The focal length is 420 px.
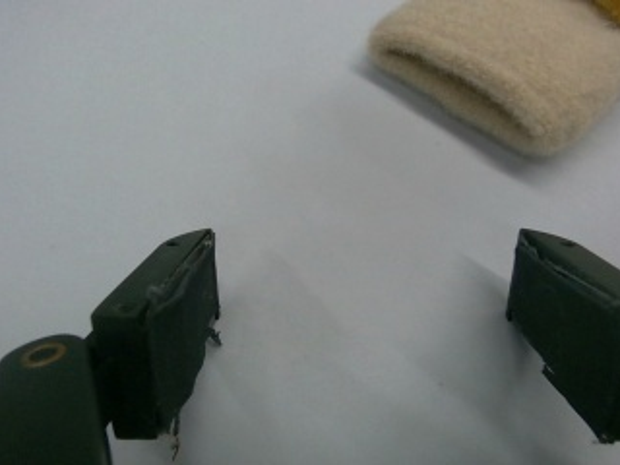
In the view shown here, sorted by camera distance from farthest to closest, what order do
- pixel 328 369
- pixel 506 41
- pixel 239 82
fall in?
pixel 239 82 → pixel 506 41 → pixel 328 369

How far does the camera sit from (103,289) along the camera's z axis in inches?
4.45

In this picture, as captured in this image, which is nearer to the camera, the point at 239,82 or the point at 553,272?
the point at 553,272

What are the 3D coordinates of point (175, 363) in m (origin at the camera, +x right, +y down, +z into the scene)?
(-0.022, 0.021, 0.070)

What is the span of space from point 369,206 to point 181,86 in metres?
0.081

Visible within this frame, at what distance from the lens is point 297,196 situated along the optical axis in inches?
4.88

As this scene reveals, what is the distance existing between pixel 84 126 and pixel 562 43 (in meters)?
0.153

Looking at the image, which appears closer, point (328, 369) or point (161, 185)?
point (328, 369)

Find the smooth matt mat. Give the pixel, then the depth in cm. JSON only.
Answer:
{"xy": [113, 124], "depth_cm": 14.2}

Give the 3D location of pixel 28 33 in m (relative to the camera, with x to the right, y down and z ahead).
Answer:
(-0.109, -0.077, 0.167)

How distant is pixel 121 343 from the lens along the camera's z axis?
6.2cm

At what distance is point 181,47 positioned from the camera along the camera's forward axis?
159 millimetres

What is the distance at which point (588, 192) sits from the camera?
12.0 cm

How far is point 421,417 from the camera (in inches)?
3.68

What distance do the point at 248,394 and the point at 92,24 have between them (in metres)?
0.156

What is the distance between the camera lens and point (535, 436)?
9.0 cm

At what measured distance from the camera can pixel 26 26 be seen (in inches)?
6.68
